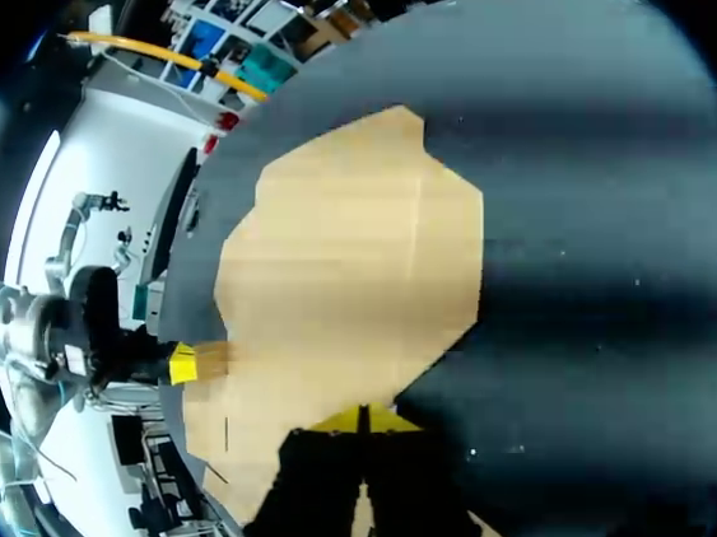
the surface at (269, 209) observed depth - 24.2cm
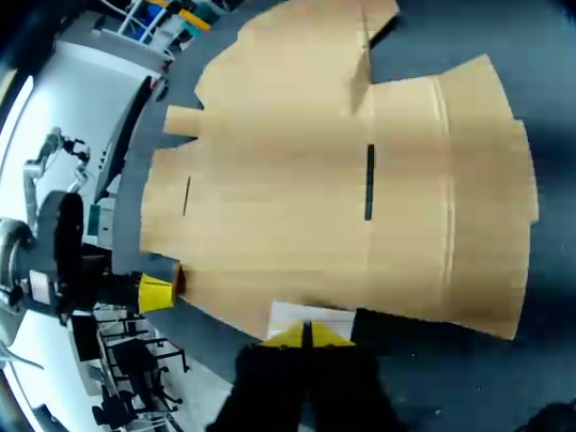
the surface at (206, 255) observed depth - 18.7cm
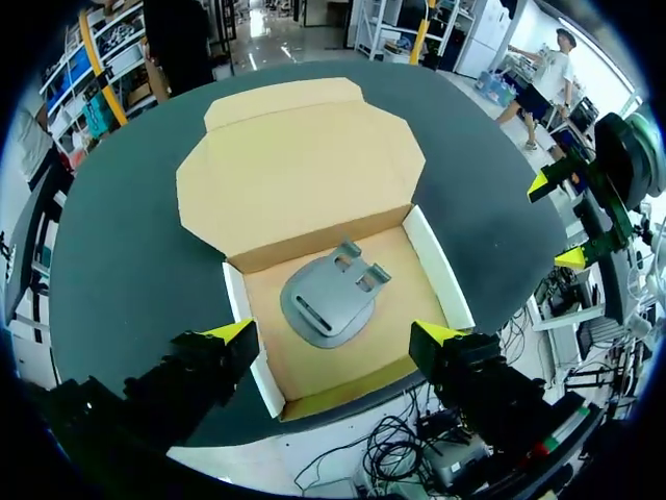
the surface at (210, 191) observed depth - 17.7cm
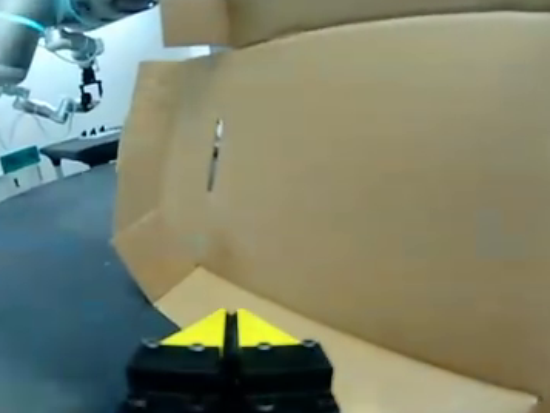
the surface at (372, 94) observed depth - 12.7cm
